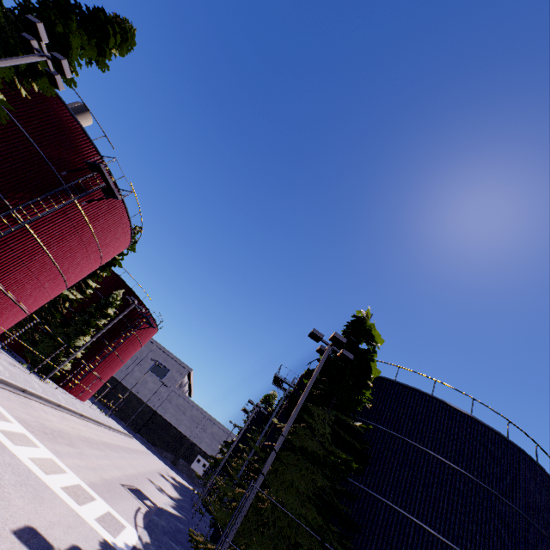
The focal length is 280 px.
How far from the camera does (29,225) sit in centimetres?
1655

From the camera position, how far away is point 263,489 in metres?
12.5

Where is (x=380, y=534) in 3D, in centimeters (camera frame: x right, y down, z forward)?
(465, 1149, 1216)

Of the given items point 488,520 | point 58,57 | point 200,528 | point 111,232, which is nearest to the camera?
point 58,57

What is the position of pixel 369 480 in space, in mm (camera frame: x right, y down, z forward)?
(4726, 10244, 13688)

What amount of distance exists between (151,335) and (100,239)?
77.3 ft

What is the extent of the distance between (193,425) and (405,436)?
181ft

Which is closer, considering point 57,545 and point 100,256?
point 57,545

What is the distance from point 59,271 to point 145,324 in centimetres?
1935

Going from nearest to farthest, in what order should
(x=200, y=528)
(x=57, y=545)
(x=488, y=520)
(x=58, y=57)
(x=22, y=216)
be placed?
(x=57, y=545) → (x=58, y=57) → (x=488, y=520) → (x=22, y=216) → (x=200, y=528)

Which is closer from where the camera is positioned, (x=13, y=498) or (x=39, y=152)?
(x=13, y=498)

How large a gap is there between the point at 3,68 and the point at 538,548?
32.0m

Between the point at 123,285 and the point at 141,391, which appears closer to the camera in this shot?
the point at 123,285

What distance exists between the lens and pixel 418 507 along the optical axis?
41.6 ft

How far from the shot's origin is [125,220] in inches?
875

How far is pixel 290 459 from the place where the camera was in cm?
1202

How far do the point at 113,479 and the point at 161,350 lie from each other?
55.7m

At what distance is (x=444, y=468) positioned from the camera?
1367 centimetres

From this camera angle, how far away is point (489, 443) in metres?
14.6

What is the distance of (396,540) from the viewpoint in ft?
39.3

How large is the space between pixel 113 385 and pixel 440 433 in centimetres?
6339

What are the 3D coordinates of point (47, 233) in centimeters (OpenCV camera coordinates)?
(-1446, -265, 1750)

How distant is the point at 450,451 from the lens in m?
14.2
